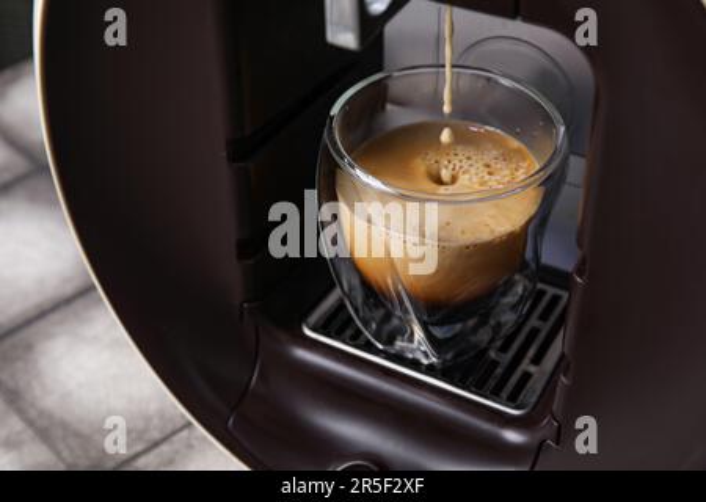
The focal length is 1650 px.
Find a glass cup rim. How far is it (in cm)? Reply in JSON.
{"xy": [447, 196], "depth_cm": 49.7}
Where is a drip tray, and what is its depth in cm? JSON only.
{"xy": [479, 372], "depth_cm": 55.0}
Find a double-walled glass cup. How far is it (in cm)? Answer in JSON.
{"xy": [410, 223], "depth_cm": 50.5}
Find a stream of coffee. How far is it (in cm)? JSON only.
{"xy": [447, 74], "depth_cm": 50.8}
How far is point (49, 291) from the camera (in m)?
0.765
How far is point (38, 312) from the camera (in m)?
0.750
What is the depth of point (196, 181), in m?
0.530
